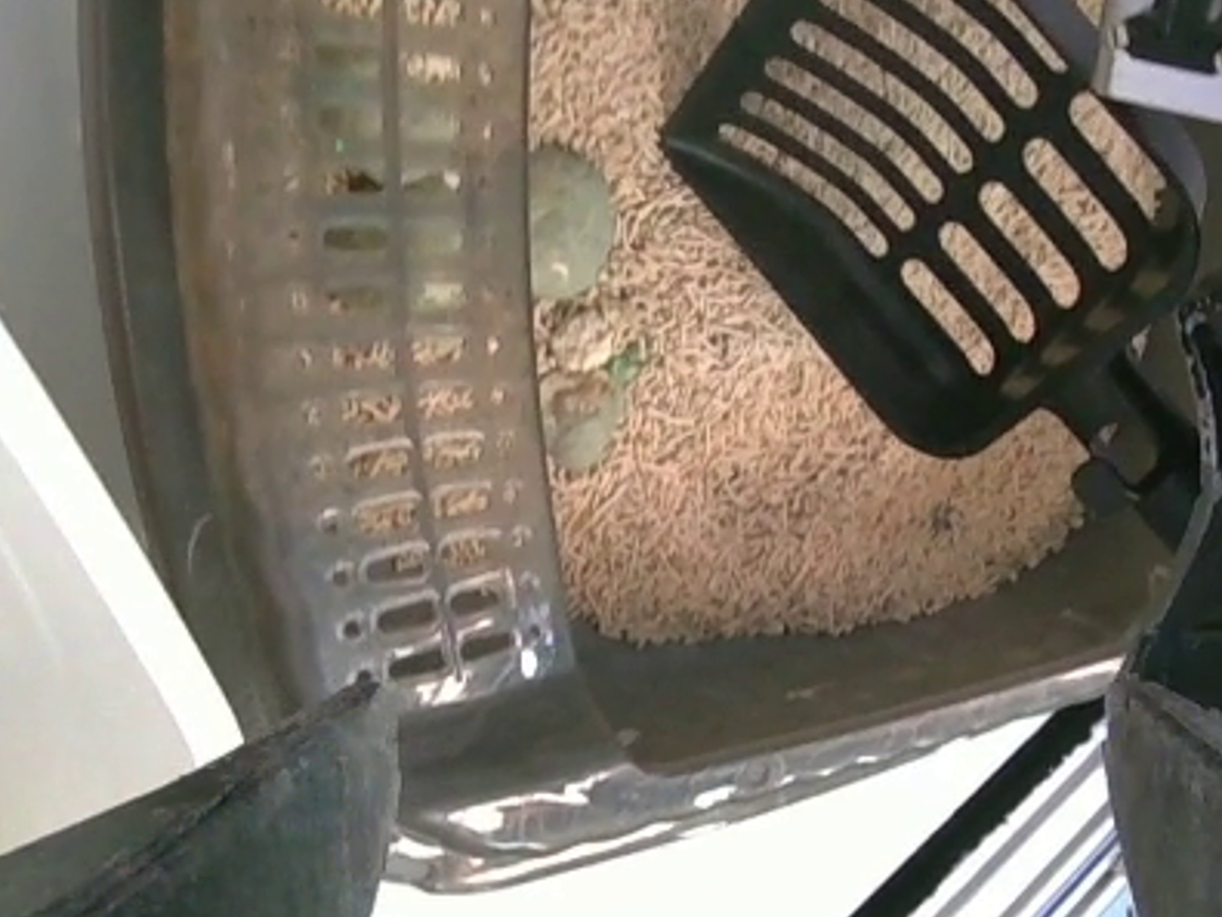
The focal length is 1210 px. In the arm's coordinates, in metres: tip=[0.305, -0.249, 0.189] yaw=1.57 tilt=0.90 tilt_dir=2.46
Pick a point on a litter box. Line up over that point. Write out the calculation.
Litter box: pixel (560, 745)
Going straight down, the gripper lands at: (415, 567)
Offset right in the image ~ 0.027 m
Offset up in the image ~ -0.042 m
Image right, in the arm's axes = (cos(yaw), sin(yaw)) = (cos(1.57), sin(1.57)) = (0.001, 1.000)
Image up, in the arm's axes = (-sin(yaw), cos(yaw)) = (-1.000, 0.001)
Move = offset right * image right + offset up * image up = 0.027 * (0.001, 1.000) + (-0.042) * (-1.000, 0.001) = (0.042, 0.027) m
Target = tip + move = (0.305, -0.249) + (0.042, 0.027) = (0.347, -0.222) m
Distance to move = sqrt(0.042**2 + 0.027**2) = 0.050 m
Lined up before moving (within 0.02 m)? 0.050 >= 0.02, so no
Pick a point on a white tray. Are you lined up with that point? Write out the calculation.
White tray: pixel (26, 690)
Going straight down, the gripper lands at: (415, 567)
Offset right in the image ~ -0.060 m
Offset up in the image ~ -0.030 m
Image right, in the arm's axes = (cos(yaw), sin(yaw)) = (cos(1.57), sin(1.57)) = (0.001, 1.000)
Image up, in the arm's axes = (-sin(yaw), cos(yaw)) = (-1.000, 0.001)
Move = offset right * image right + offset up * image up = -0.060 * (0.001, 1.000) + (-0.030) * (-1.000, 0.001) = (0.030, -0.060) m
Target = tip + move = (0.305, -0.249) + (0.030, -0.060) = (0.335, -0.309) m
Distance to move = sqrt(0.030**2 + (-0.060)**2) = 0.067 m
Lined up (within 0.02 m)? 0.067 >= 0.02, so no
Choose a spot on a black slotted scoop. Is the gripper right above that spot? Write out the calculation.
Black slotted scoop: pixel (890, 125)
Going straight down, the gripper lands at: (415, 567)
Offset right in the image ~ 0.116 m
Offset up in the image ~ 0.086 m
Image right, in the arm's axes = (cos(yaw), sin(yaw)) = (cos(1.57), sin(1.57)) = (0.001, 1.000)
Image up, in the arm's axes = (-sin(yaw), cos(yaw)) = (-1.000, 0.001)
Move = offset right * image right + offset up * image up = 0.116 * (0.001, 1.000) + 0.086 * (-1.000, 0.001) = (-0.086, 0.116) m
Target = tip + move = (0.305, -0.249) + (-0.086, 0.116) = (0.219, -0.133) m
Distance to move = sqrt((-0.086)**2 + 0.116**2) = 0.144 m
Lined up (within 0.02 m)? 0.144 >= 0.02, so no
